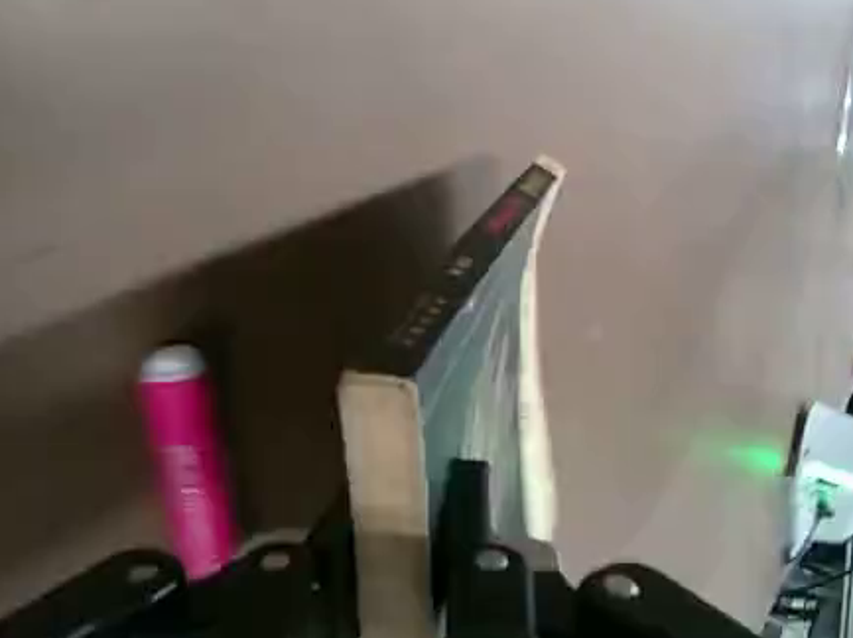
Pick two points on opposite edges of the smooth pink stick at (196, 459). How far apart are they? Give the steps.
Actual size ≈ 1.8 cm
Edge pixels: (155, 468), (223, 454)
Size in the image = √((223 - 155)² + (468 - 454)²) = 69 px
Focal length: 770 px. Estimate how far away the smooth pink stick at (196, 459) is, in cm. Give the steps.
Distance = focal length · actual size / size in the image = 770 · 1.8 / 69 = 20.1 cm
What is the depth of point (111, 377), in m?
0.197
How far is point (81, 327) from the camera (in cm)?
19.0
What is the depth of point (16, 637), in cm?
9.2
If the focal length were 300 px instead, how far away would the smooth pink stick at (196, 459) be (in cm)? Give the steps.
Distance = focal length · actual size / size in the image = 300 · 1.8 / 69 = 7.8 cm
